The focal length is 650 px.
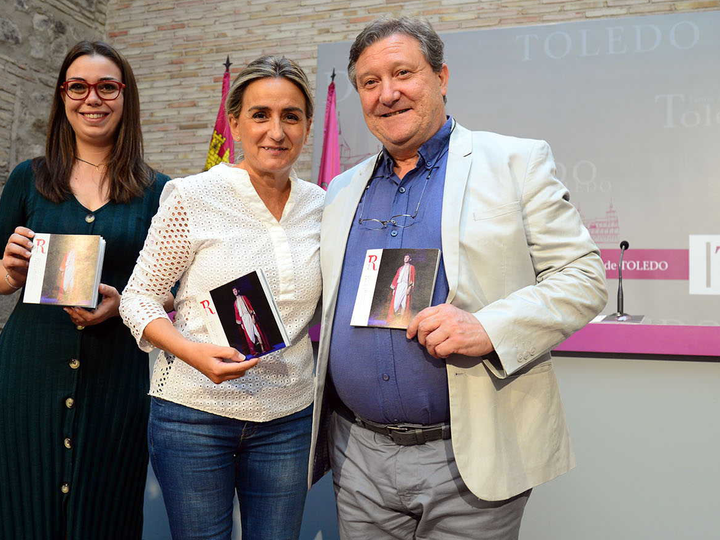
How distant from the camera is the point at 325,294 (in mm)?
1612

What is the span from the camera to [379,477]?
1.51 metres

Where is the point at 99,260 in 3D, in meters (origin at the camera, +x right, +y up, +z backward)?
(-0.67, 0.02, -1.65)

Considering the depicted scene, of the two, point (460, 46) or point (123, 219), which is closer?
point (123, 219)

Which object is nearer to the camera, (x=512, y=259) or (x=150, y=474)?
(x=512, y=259)

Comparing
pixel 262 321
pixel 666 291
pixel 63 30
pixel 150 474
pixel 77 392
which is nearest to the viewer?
pixel 262 321

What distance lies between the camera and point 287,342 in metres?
1.44

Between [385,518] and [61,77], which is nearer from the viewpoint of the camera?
[385,518]

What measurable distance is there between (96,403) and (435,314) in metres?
1.04

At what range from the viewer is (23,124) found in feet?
17.8

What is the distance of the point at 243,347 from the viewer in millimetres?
1404

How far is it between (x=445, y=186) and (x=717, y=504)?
4.66ft

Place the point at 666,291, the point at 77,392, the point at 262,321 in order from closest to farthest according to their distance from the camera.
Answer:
the point at 262,321 → the point at 77,392 → the point at 666,291

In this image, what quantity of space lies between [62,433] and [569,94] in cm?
465

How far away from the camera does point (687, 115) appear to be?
5.02 meters

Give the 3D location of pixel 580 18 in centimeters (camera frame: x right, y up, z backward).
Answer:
(184, 211, -555)

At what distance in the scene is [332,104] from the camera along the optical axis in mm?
5567

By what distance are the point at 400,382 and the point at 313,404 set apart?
273 millimetres

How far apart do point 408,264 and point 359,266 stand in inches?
7.9

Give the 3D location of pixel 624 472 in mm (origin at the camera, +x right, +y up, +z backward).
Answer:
(866, -666, -2209)

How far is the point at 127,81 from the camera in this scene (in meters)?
1.95

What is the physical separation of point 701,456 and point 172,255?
1758mm

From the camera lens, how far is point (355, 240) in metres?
1.62
